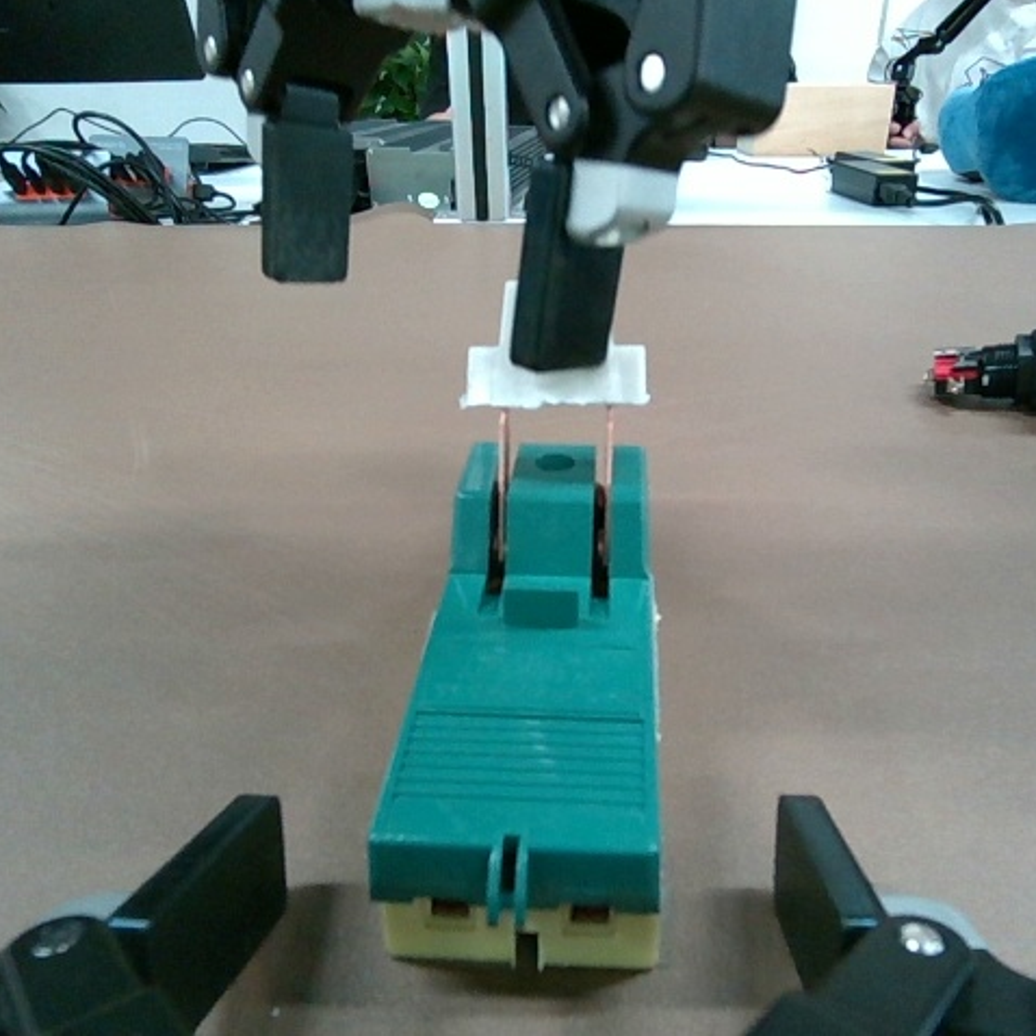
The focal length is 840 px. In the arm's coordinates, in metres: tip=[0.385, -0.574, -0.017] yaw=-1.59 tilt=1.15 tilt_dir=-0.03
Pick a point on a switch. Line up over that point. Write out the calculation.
Switch: at (519, 731)
Going straight down, the gripper lands at: (526, 842)
Gap right in the image: about 0.000 m
Gap up in the image: about -0.008 m, after correcting for the viewing angle (in raw pixels, the point is above the landing spot)
Image right, in the arm's axes = (cos(yaw), sin(yaw)) = (cos(-1.59), sin(-1.59)) = (-0.019, -1.000)
Image up, in the arm's axes = (-sin(yaw), cos(yaw)) = (1.000, -0.019)
Move = gap right * image right + gap up * image up = 0.000 * (-0.019, -1.000) + (-0.008) * (1.000, -0.019) = (-0.008, 0.000) m
Target = tip + move = (0.385, -0.574) + (-0.008, 0.000) = (0.377, -0.574) m
Length of the move = sqrt((-0.008)^2 + 0.000^2) = 0.008 m
Lined up already (within 0.02 m)? 0.008 < 0.02, so yes
